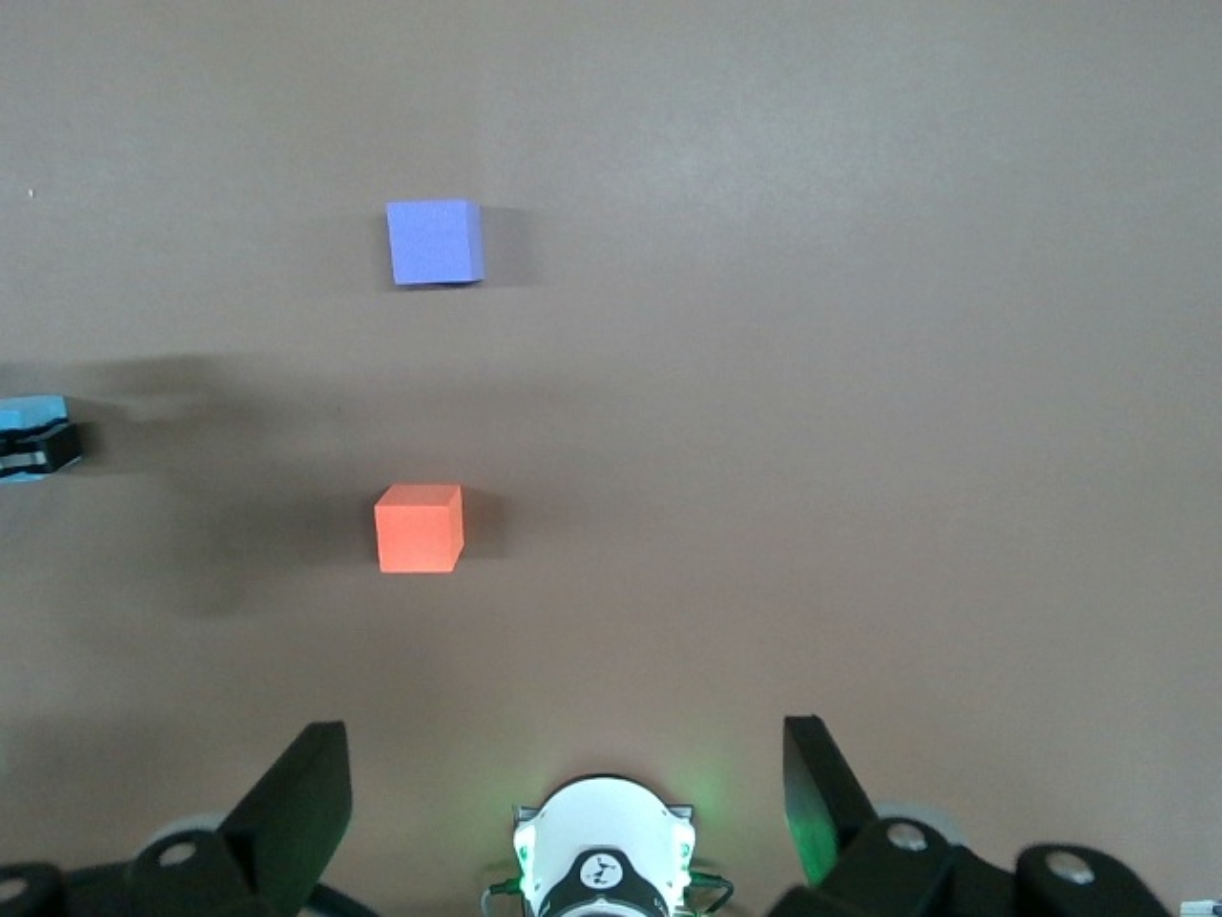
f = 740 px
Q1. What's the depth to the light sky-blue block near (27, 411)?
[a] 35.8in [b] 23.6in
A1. b

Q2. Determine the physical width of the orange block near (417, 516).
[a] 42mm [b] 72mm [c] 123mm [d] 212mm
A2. b

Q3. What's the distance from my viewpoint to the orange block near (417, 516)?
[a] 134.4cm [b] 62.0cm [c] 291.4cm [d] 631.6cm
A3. b

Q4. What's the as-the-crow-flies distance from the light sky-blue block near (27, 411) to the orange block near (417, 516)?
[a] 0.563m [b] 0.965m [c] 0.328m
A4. c

